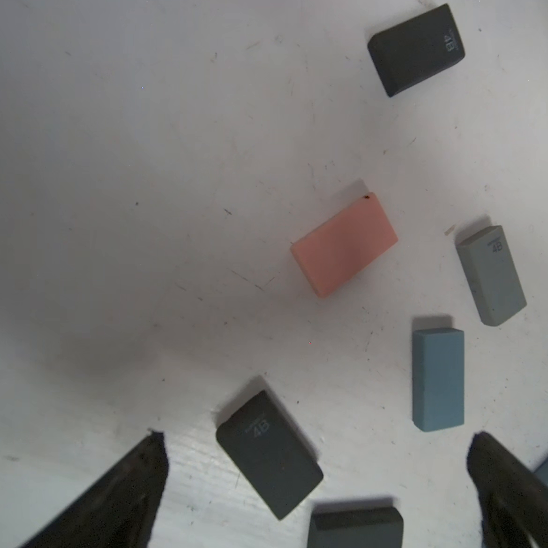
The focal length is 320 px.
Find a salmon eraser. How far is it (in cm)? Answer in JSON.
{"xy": [348, 243], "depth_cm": 13.9}
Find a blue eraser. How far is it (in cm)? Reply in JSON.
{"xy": [438, 344], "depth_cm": 15.4}
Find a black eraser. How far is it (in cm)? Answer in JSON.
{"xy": [416, 49], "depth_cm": 14.7}
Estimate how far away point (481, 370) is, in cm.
17.4
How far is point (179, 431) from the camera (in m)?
0.13
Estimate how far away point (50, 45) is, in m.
0.11
